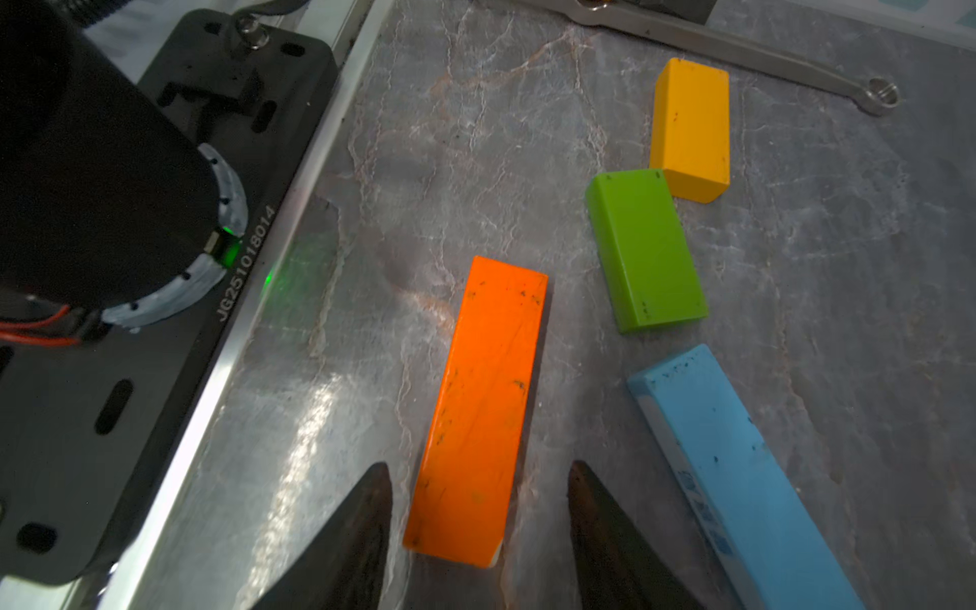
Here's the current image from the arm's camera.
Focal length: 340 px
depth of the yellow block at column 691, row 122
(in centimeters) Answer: 15.1 centimeters
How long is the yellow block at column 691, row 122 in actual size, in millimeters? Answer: 63 millimeters
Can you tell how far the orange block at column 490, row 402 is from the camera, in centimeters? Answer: 11.3 centimeters
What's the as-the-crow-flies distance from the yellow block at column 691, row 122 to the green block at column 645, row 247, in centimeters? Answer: 6.4 centimeters
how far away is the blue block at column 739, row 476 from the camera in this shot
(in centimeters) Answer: 11.2 centimeters
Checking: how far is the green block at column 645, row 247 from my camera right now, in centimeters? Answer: 13.2 centimeters
